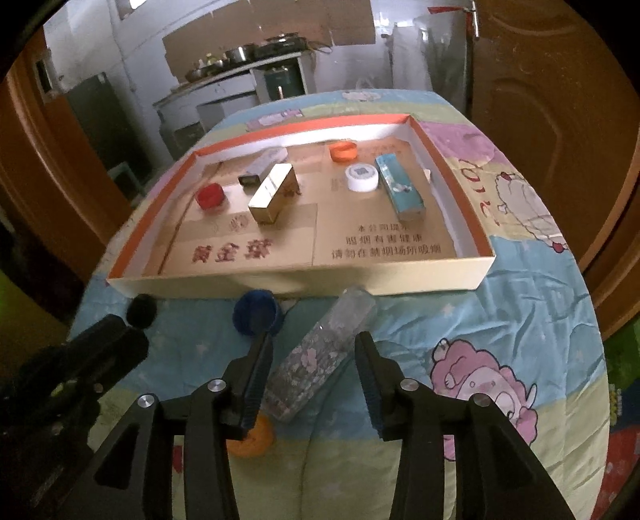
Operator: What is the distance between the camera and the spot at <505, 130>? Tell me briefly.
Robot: Somewhere near 51.1 centimetres.
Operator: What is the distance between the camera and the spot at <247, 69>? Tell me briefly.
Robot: Somewhere near 115.1 centimetres.
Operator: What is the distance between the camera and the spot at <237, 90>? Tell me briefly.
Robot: Somewhere near 126.4 centimetres.
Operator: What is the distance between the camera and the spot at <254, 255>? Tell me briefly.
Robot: Somewhere near 18.6 centimetres.
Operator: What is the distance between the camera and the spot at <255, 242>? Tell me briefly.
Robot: Somewhere near 19.4 centimetres.
